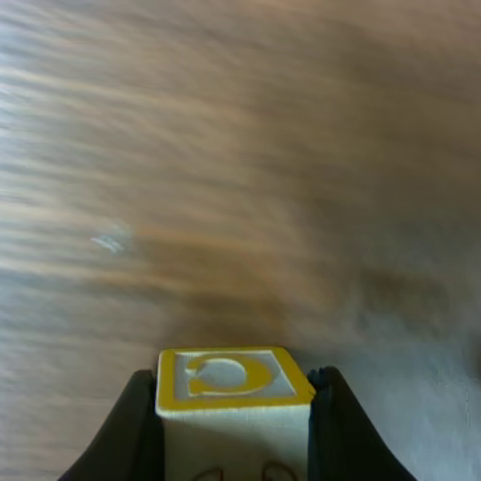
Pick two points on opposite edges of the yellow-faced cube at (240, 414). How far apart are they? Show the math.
Physical span: about 2.6 cm
Endpoints: (158, 414), (309, 414)
Span in the image = 309 - 158 = 151 px
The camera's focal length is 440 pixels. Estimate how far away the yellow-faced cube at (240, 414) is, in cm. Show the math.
Distance = focal length * physical span / span in the image = 440 * 2.6 / 151 = 7.6 cm
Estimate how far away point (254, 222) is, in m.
0.10
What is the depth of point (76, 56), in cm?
8.1
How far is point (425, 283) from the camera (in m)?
0.11
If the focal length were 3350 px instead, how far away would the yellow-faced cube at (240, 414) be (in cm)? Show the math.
Distance = focal length * physical span / span in the image = 3350 * 2.6 / 151 = 57.7 cm
